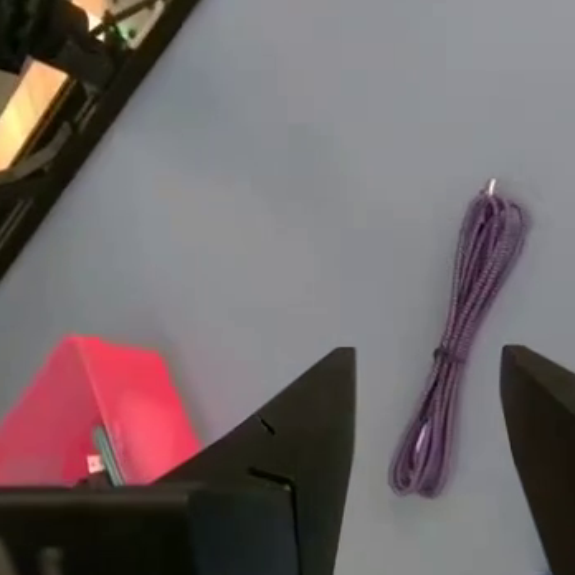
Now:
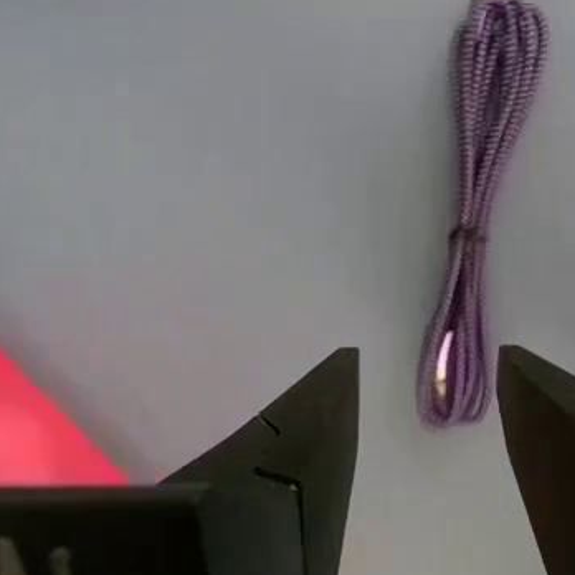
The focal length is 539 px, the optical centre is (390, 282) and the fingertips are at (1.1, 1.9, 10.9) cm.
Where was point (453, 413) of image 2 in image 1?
[413, 482]
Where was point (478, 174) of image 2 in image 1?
[461, 309]
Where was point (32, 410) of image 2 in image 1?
[171, 413]
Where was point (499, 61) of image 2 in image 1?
[488, 238]
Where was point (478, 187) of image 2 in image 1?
[460, 318]
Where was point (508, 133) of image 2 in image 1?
[487, 284]
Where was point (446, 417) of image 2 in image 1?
[409, 484]
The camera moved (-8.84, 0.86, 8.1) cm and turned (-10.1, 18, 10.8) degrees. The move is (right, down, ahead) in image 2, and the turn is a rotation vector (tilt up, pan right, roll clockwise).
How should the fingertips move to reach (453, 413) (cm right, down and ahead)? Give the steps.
In image 1: (413, 482)
Lens distortion: small
Without the rotation = (413, 482) rotated by (10.1, -18, -10.8) degrees = (272, 391)
Shift in x = 272 - 453 = -181 px
Pixels from centre = 272 - 390 = -118 px
Depth = (focal length × move right - pixels from centre × move ahead) / shift = (539 × (-8.84) - (-118) × 8.1) / (-181) = (-4764.76 - (-955.8)) / (-181) = -3808.96 / (-181) = 21.0 cm
Right of the camera = (x - centre x) × depth / focal length = (453 - 390) × 21.0 / 539 = 2.5 cm
Down from the camera = (y - centre y) × depth / focal length = (413 - 282) × 21.0 / 539 = 5.1 cm
From the fingertips = (right, down, depth) - fingertips = (2.5, 5.1, 21.0) - (1.1, 1.9, 10.9) = (1.4, 3.2, 10.1) cm
Would the fingertips close on that exact spot? no
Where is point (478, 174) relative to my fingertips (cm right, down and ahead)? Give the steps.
In image 1: (461, 309)
Lens distortion: small
Without the rotation = (461, 309) rotated by (10.1, -18, -10.8) degrees = (285, 215)
Shift in x = 285 - 478 = -193 px
Pixels from centre = 285 - 390 = -105 px
Depth = (focal length × move right - pixels from centre × move ahead) / shift = (539 × (-8.84) - (-105) × 8.1) / (-193) = (-4764.76 - (-850.5)) / (-193) = -3914.26 / (-193) = 20.3 cm
Right of the camera = (x - centre x) × depth / focal length = (478 - 390) × 20.3 / 539 = 3.3 cm
Down from the camera = (y - centre y) × depth / focal length = (174 - 282) × 20.3 / 539 = -4.1 cm
From the fingertips = (right, down, depth) - fingertips = (3.3, -4.1, 20.3) - (1.1, 1.9, 10.9) = (2.2, -6.0, 9.4) cm
Would the fingertips close on that exact spot? no
